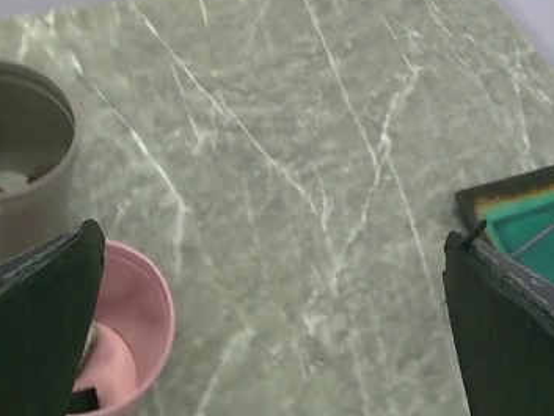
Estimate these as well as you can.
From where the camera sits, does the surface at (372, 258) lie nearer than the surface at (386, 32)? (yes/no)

Yes.

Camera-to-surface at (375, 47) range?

About 78.7 centimetres.

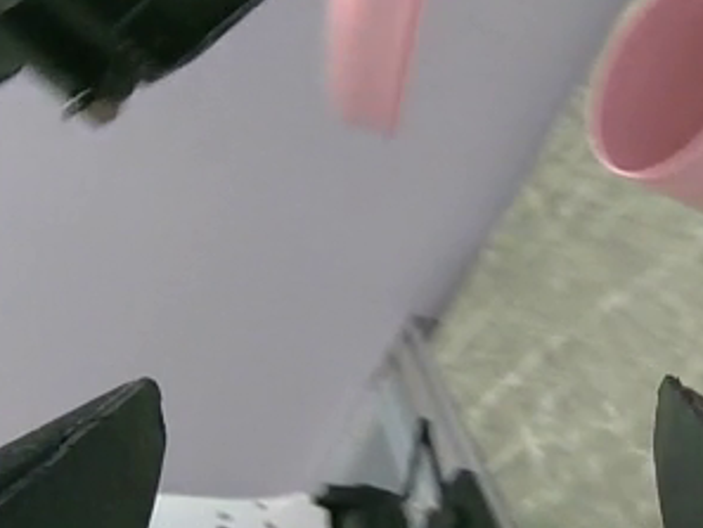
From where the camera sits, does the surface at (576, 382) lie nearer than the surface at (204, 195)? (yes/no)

Yes.

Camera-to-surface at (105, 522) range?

About 12.6 centimetres.

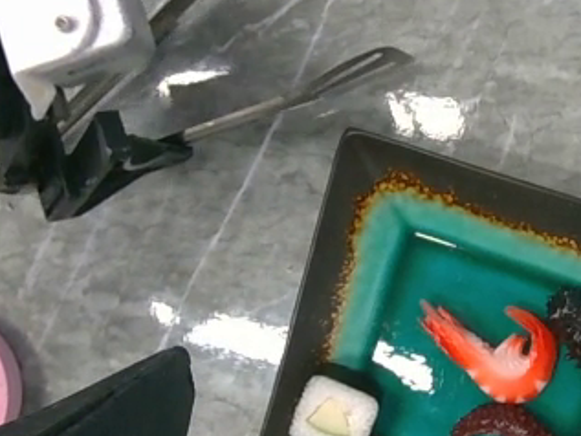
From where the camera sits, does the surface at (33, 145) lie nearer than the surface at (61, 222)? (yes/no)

Yes.

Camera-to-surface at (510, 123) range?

About 36.3 centimetres.

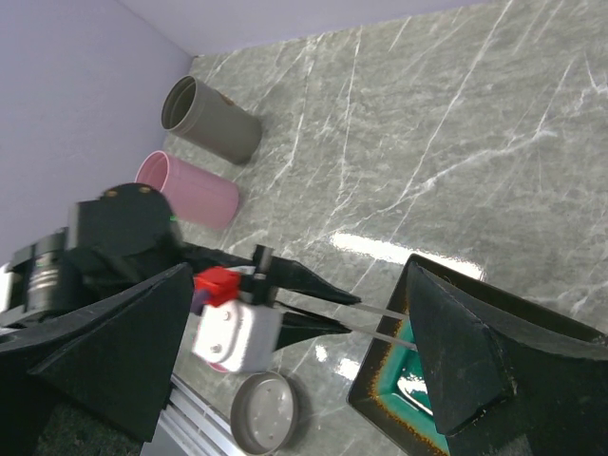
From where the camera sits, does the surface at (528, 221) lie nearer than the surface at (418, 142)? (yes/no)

Yes.

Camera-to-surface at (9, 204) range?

About 77.3 centimetres.

